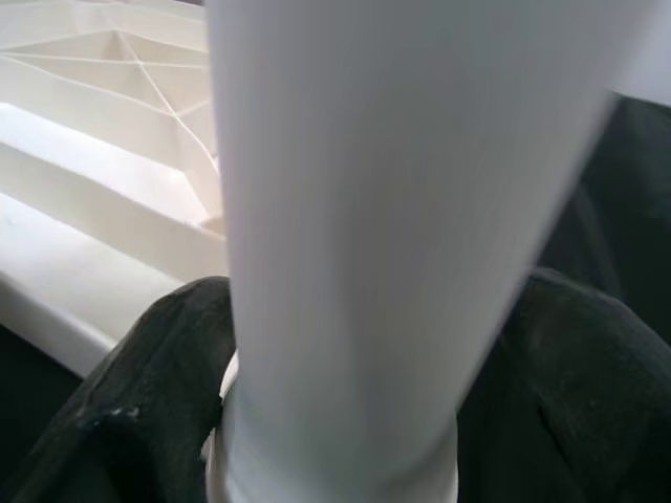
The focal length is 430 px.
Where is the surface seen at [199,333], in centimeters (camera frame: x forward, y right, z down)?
(6.6, -2.1, 1.4)

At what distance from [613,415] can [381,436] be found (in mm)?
33

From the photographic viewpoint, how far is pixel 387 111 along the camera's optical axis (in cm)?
6.0

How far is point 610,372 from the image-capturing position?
0.062 metres

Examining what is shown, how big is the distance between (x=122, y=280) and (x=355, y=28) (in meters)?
0.130

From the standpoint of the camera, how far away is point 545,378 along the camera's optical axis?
0.225 ft

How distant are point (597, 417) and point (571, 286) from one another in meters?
0.020

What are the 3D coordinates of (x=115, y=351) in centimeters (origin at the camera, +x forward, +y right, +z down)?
(6.1, -3.2, 1.5)

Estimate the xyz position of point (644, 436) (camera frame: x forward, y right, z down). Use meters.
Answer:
(0.055, 0.040, 0.025)

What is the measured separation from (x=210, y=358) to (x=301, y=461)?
2.1 cm

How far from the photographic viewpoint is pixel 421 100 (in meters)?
0.061

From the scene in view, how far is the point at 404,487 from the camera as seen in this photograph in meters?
0.064

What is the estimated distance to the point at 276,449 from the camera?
6.4cm

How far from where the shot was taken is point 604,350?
63 millimetres

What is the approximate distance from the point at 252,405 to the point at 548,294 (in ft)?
0.169

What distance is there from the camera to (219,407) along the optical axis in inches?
2.90

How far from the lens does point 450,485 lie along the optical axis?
72 mm
